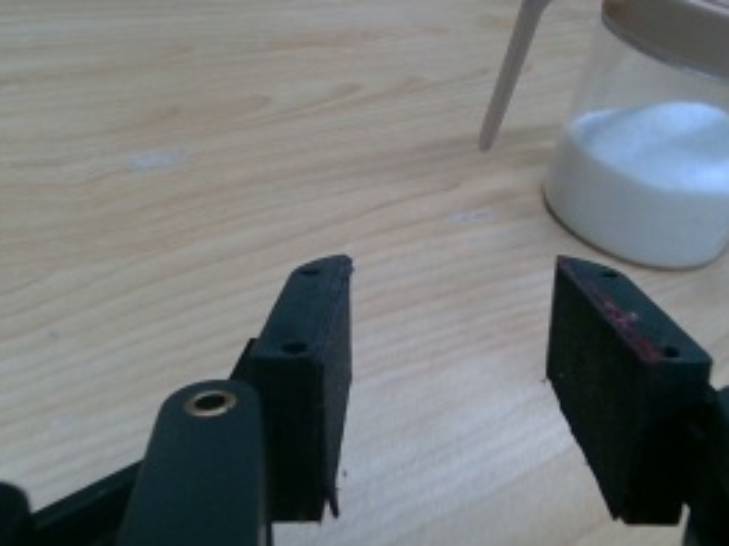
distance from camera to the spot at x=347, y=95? 11.9 in
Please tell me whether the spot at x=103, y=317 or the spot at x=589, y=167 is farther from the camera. The spot at x=589, y=167
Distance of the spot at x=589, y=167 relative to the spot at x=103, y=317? 6.8 in
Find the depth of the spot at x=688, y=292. 8.5 in
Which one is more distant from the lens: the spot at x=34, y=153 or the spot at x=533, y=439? The spot at x=34, y=153
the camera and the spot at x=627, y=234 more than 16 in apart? No
